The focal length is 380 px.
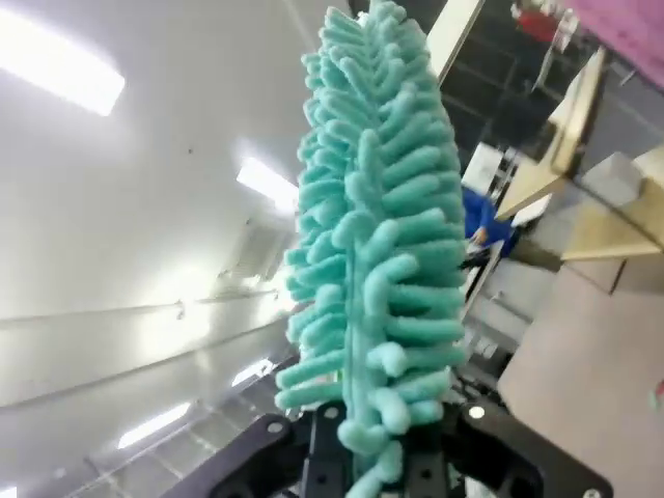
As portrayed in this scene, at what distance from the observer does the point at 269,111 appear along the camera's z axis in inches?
91.24

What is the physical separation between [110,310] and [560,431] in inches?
86.14

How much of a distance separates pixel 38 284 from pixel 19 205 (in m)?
0.439

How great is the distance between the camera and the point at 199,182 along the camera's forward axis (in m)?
2.112

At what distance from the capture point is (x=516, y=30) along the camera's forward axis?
438.8 centimetres

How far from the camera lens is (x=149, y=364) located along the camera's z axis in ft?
8.380

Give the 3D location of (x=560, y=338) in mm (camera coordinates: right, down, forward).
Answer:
(584, 195, 802)

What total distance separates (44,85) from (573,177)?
4.941 ft

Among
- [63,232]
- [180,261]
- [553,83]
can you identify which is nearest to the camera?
[63,232]

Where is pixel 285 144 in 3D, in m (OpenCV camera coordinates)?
(-0.298, -0.860, 2.718)

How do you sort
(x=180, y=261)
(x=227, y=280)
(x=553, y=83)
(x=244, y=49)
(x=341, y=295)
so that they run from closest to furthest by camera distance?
1. (x=341, y=295)
2. (x=244, y=49)
3. (x=180, y=261)
4. (x=227, y=280)
5. (x=553, y=83)

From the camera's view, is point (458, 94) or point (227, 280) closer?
point (227, 280)

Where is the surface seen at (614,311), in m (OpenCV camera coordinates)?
(0.589, 0.105, 0.608)

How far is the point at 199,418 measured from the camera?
138.14 inches

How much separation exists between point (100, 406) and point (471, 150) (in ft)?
16.464

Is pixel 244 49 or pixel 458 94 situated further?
pixel 458 94

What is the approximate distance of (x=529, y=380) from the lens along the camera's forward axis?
2.819 feet

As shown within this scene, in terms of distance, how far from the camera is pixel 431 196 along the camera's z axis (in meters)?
0.107

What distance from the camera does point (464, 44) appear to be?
4.920 metres

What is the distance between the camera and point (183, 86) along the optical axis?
5.298ft

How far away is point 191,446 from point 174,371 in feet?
2.574

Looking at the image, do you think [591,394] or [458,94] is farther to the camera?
[458,94]

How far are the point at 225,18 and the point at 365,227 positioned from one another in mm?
1947
